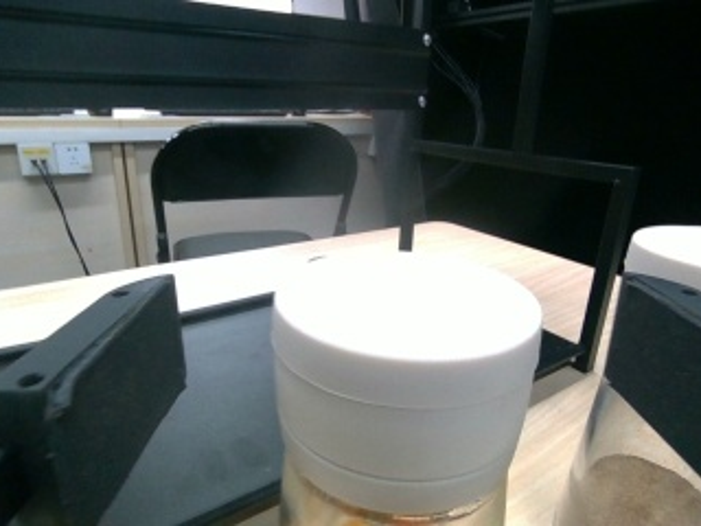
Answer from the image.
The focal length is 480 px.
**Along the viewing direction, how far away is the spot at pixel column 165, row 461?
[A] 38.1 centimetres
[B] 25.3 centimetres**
B

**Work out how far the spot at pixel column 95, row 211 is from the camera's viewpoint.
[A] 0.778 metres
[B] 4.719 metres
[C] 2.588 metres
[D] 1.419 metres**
D

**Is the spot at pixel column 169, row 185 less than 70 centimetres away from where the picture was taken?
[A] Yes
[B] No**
B

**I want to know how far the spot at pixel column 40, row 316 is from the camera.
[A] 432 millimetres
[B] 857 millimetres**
A

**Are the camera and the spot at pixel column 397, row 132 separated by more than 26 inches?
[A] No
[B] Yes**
B

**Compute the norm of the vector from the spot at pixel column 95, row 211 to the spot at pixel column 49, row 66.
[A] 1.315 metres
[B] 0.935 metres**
A

